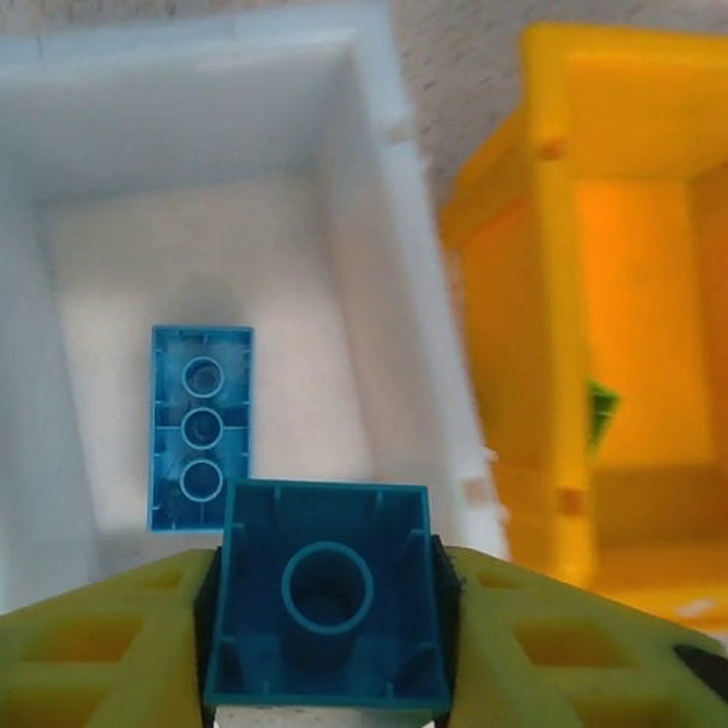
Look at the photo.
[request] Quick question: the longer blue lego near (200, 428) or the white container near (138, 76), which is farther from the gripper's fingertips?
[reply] white container
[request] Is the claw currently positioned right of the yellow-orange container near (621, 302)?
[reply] No
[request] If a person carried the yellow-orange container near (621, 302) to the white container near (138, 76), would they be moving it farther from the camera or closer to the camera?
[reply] closer
